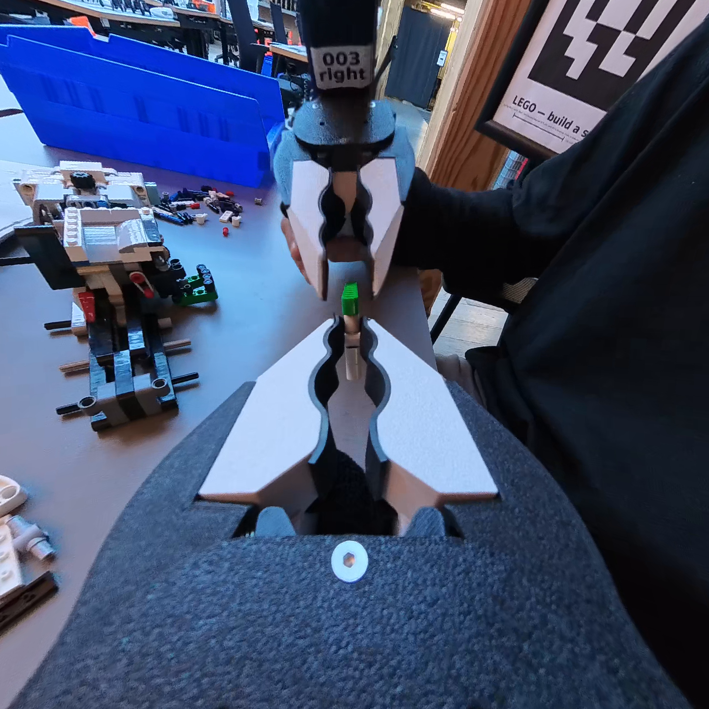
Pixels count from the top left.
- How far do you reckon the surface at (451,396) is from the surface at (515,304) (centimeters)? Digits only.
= 42.7
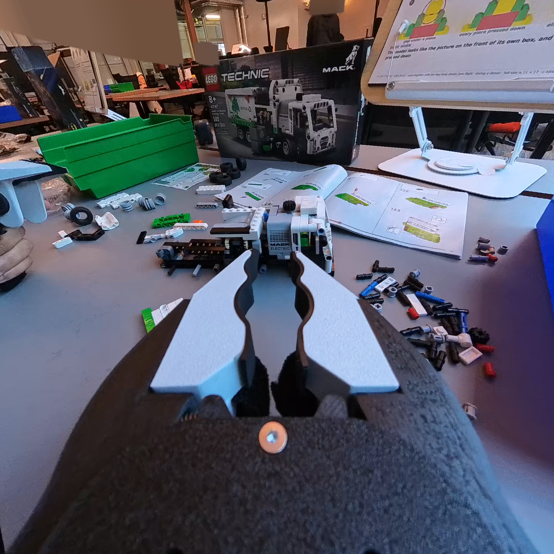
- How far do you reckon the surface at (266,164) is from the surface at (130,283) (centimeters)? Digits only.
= 41.8
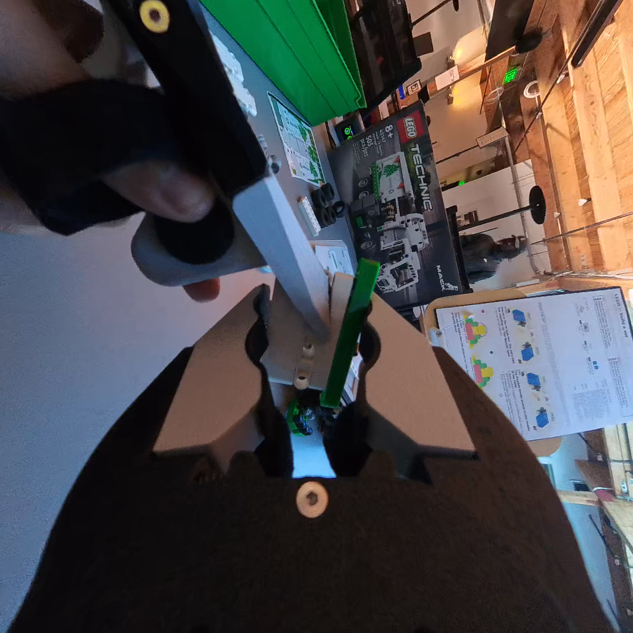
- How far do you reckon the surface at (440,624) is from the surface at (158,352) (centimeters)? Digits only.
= 18.2
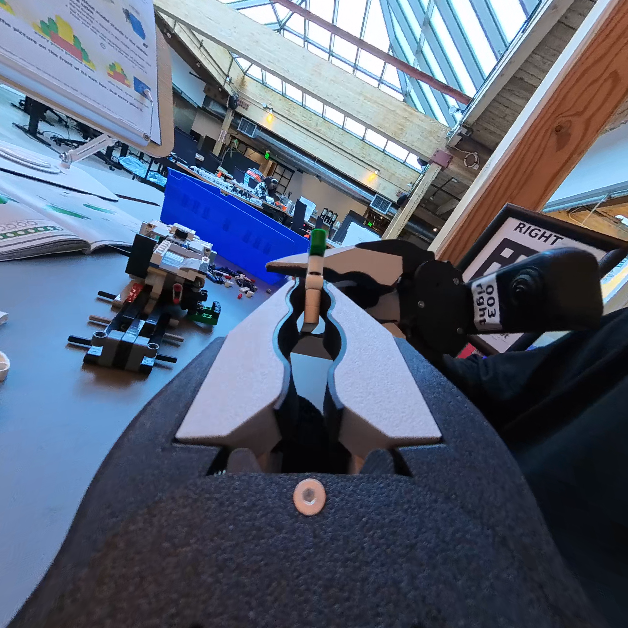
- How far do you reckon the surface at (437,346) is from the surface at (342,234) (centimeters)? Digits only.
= 495.6
